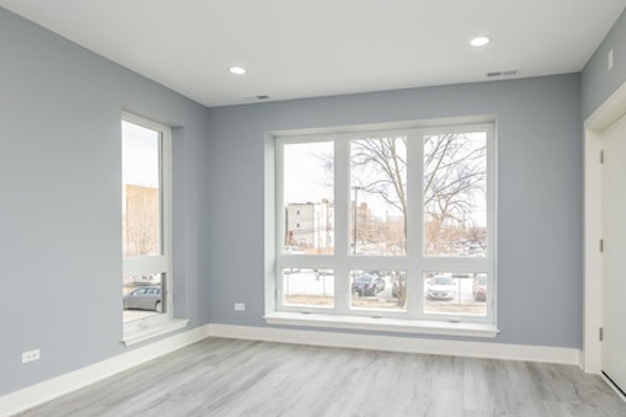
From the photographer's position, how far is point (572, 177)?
3.85m

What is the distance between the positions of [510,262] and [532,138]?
1198 mm

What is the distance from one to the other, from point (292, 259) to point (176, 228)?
132 centimetres

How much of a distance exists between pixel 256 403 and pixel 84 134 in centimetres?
251

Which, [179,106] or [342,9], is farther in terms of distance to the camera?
[179,106]

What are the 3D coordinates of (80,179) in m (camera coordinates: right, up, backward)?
(-1.82, 0.21, -3.59)

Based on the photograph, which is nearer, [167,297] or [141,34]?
[141,34]

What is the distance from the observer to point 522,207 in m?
4.00

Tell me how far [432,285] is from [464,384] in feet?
4.43

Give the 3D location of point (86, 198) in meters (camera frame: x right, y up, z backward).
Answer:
(-1.80, 0.07, -3.62)

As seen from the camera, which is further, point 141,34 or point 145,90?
point 145,90

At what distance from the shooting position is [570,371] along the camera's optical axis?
3.50m

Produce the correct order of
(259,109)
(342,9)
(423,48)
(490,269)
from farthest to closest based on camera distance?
(259,109), (490,269), (423,48), (342,9)

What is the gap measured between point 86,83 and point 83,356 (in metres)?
2.19

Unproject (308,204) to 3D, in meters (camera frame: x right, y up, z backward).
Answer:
(-0.03, 0.04, -5.05)

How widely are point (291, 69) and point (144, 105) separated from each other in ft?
4.76

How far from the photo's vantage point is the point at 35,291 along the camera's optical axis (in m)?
3.17

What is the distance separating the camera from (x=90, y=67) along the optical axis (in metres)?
3.74

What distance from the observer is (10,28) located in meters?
3.15

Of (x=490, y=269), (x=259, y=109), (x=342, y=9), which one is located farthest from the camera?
(x=259, y=109)

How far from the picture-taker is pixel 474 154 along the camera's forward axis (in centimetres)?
442

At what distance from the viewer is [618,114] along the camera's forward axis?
122 inches

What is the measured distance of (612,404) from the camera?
2.76m
